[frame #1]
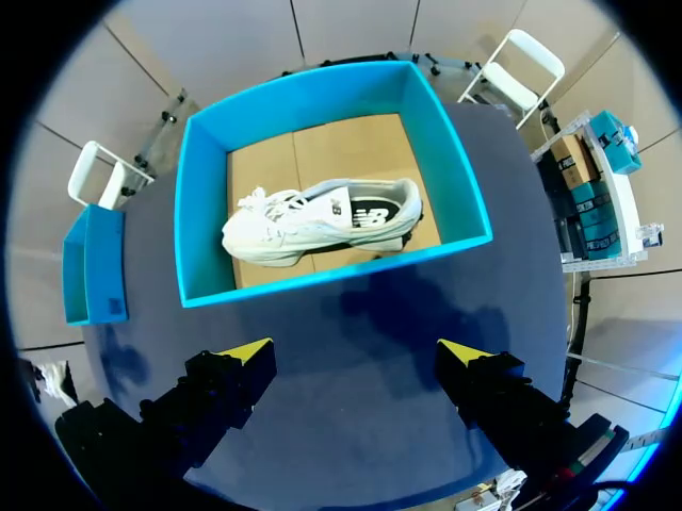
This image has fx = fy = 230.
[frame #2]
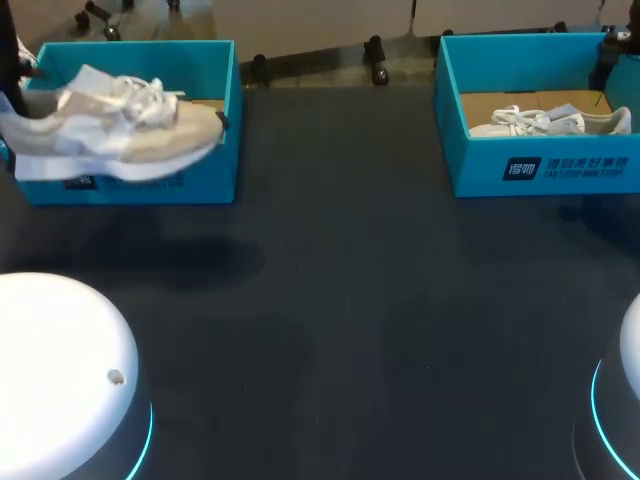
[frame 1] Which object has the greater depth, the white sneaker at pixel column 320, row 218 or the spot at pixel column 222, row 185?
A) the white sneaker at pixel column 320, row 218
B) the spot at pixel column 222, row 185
B)
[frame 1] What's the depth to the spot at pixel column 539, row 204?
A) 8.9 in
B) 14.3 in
B)
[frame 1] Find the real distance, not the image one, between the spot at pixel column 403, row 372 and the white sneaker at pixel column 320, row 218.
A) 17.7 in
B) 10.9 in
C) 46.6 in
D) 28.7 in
B)
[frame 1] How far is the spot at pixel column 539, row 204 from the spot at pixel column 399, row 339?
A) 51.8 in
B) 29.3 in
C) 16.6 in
C)
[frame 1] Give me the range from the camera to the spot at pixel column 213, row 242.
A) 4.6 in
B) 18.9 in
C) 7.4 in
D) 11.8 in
D)
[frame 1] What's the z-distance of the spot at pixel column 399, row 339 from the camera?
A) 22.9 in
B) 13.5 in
B)
